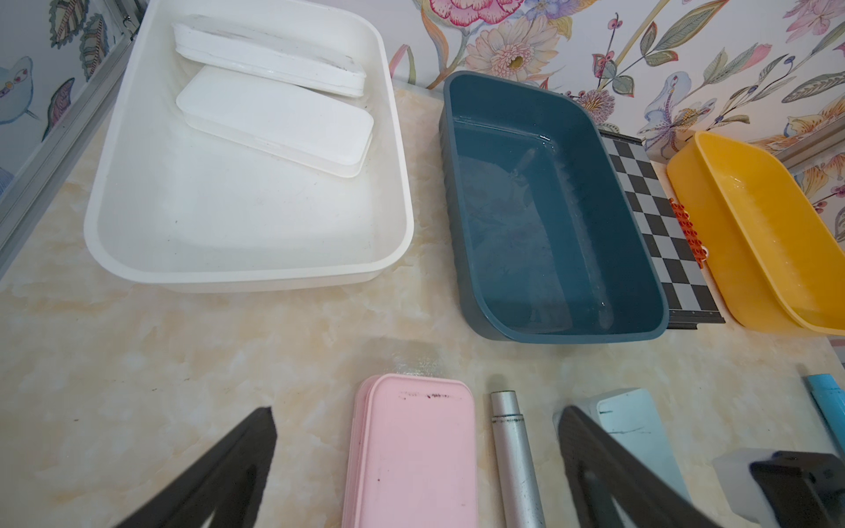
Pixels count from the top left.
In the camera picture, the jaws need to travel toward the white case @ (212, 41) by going up.
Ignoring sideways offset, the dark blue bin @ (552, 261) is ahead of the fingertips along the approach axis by 29.5 cm.
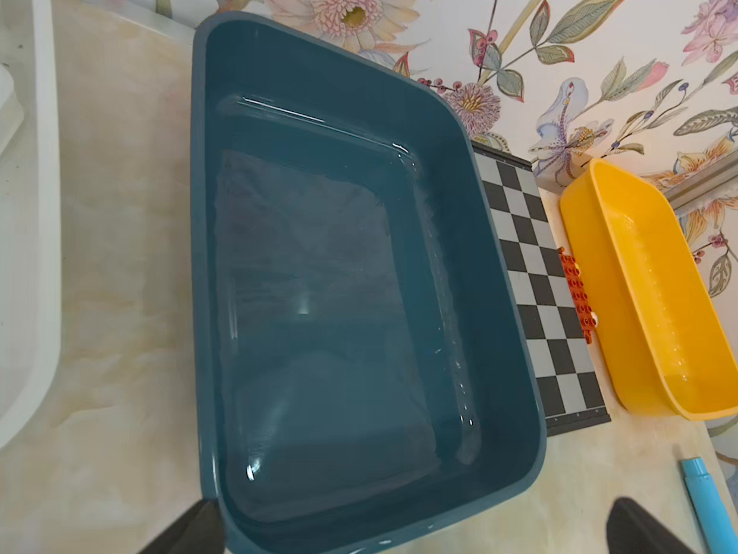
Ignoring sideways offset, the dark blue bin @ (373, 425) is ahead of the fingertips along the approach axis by 17.1 cm.
